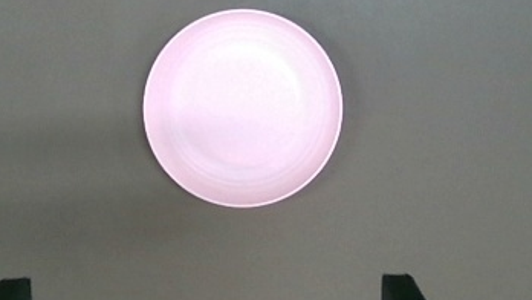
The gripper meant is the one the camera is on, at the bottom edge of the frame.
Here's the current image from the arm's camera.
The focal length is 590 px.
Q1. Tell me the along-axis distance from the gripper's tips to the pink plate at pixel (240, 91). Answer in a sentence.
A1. The axial distance from the jaws to the pink plate at pixel (240, 91) is 44.1 cm.

